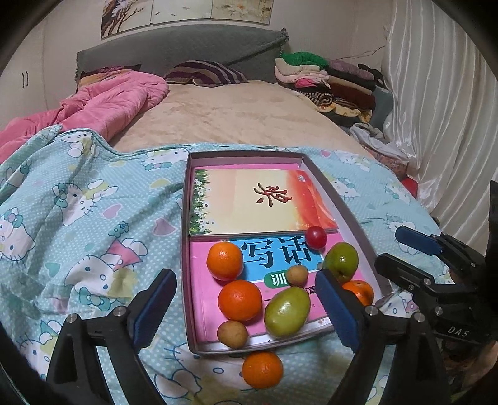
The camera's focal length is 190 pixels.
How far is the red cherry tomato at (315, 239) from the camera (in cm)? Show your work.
True size ≈ 3.0 cm
Opposite edges: (315, 226), (315, 250)
Size in the image = 250 − 226 = 24 px
Depth = focal length × true size ÷ size in the image = 190 × 3.0 ÷ 24 = 23.8 cm
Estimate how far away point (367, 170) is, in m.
0.416
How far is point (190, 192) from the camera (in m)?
0.273
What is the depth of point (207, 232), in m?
0.226
